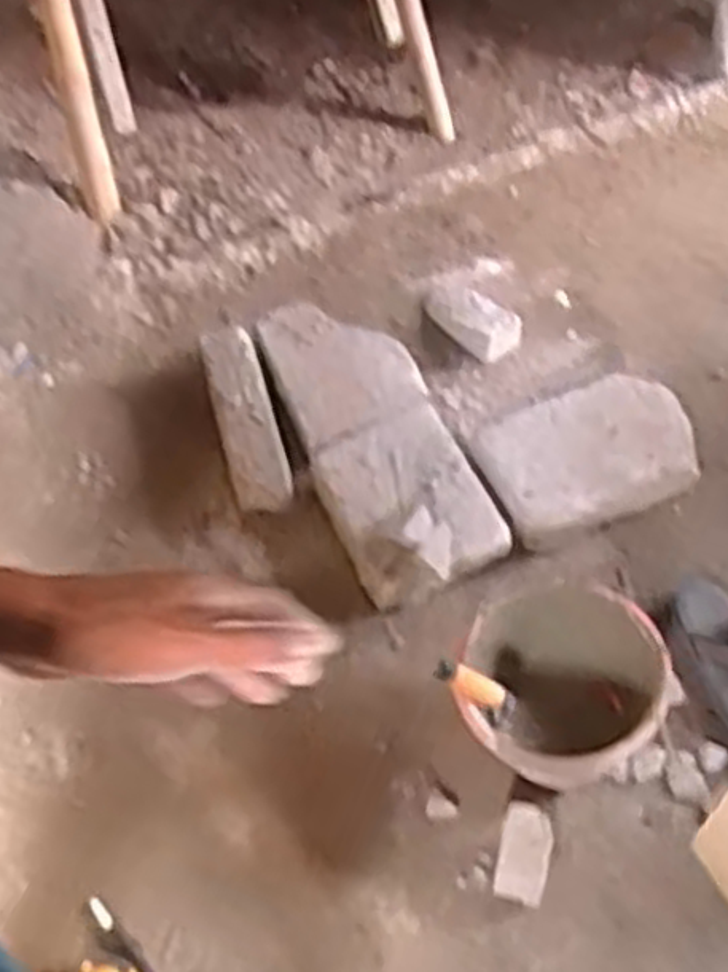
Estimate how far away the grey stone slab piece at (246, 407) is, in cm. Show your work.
Edge pixels: (224, 326), (270, 512)
True span ≈ 28.6 cm
Span in pixels = sqrt((270 - 224)^2 + (512 - 326)^2) = 192 px
Focal length ≈ 1110 px
Depth = focal length * true span / span in pixels = 1110 * 28.6 / 192 = 165.3 cm
